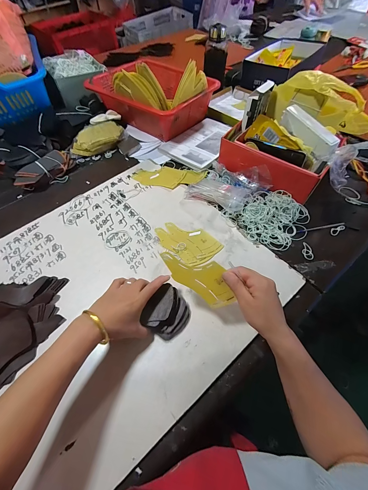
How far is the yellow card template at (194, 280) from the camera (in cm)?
39.1
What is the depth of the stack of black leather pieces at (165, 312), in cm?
44.0
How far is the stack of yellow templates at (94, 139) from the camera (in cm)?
76.1
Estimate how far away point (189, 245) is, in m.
0.550
